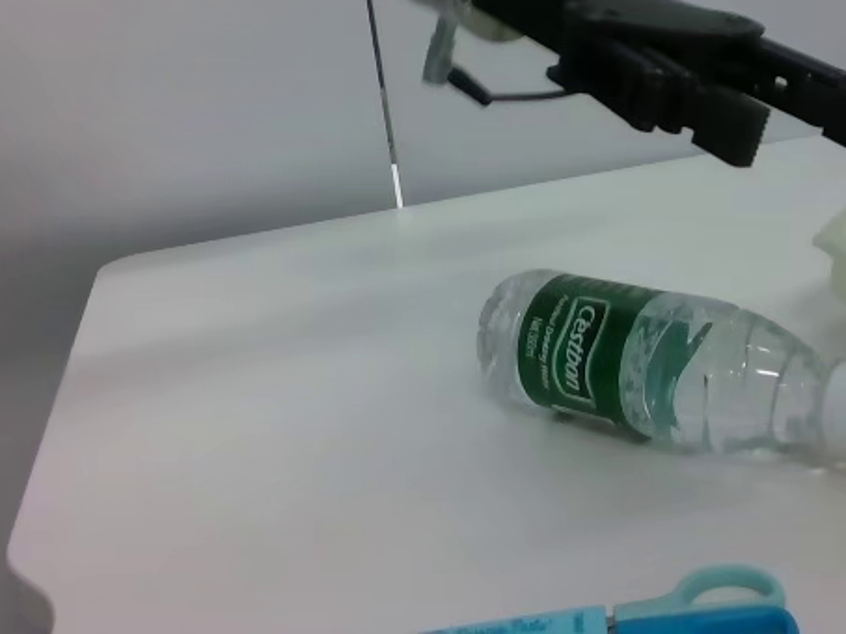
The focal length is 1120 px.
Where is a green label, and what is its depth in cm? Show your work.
Pixel: (578, 321)
Edge pixels: (567, 411), (596, 280)
Size in the image = √((596 − 567)² + (411 − 280)²) = 134 px
Actual size ≈ 5.6 cm
Distance = focal length × actual size ÷ size in the image = 1120 × 5.6 ÷ 134 = 46.8 cm
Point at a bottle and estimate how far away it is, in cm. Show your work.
Pixel: (686, 372)
Edge pixels: (674, 444), (702, 299)
Size in the image = √((702 − 674)² + (444 − 299)²) = 148 px
Actual size ≈ 5.8 cm
Distance = focal length × actual size ÷ size in the image = 1120 × 5.8 ÷ 148 = 43.9 cm
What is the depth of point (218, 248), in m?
0.80
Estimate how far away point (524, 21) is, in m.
0.41
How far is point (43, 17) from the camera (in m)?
0.77
